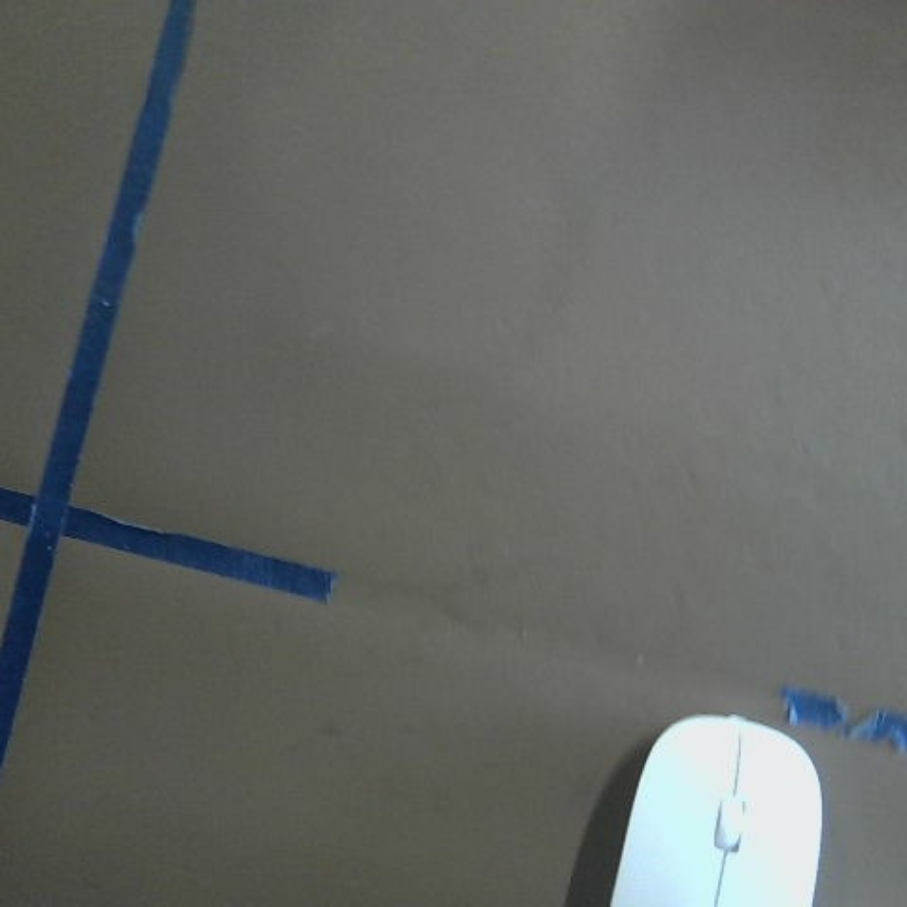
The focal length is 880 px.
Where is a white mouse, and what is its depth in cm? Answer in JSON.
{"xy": [722, 832], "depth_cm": 25.3}
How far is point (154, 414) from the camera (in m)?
0.28
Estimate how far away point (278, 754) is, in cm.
27.7
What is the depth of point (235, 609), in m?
0.28
